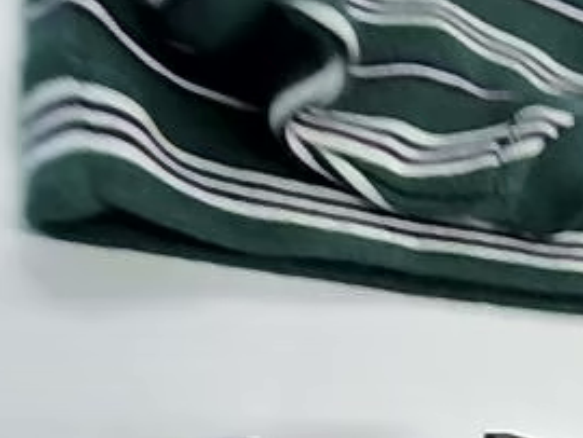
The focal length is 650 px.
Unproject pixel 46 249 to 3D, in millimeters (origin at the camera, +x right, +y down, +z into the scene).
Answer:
(-40, 6, 119)

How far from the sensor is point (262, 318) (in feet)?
0.407

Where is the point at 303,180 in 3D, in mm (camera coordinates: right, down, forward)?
(3, -7, 140)

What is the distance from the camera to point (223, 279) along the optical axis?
0.411 feet

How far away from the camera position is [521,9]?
18.6 cm

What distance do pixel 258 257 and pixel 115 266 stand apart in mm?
25

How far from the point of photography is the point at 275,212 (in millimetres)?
132

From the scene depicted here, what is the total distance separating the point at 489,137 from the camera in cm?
15.8

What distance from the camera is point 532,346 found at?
147 millimetres

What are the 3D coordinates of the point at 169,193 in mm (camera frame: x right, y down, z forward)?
(-21, -4, 125)

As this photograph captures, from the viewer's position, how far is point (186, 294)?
0.122 metres

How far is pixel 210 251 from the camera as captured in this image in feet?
0.419

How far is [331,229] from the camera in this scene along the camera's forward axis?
13.5 cm

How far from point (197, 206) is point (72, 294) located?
27 millimetres
